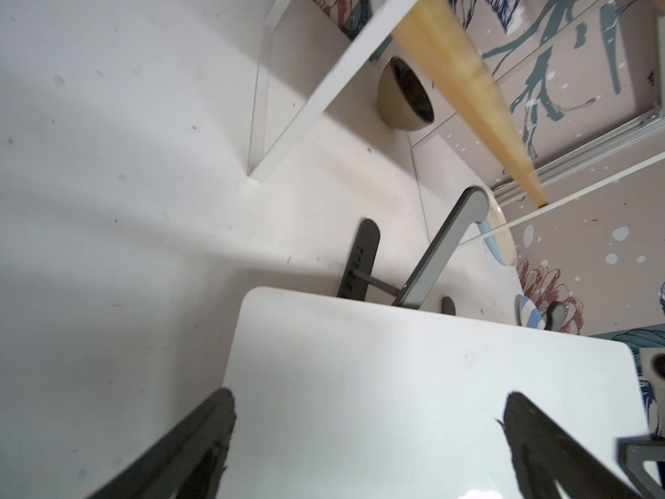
In gripper coordinates, how is the bowl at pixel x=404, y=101 offset from the fingertips?
Answer: 2 inches right, 3 inches up and 16 inches forward to reach the bowl.
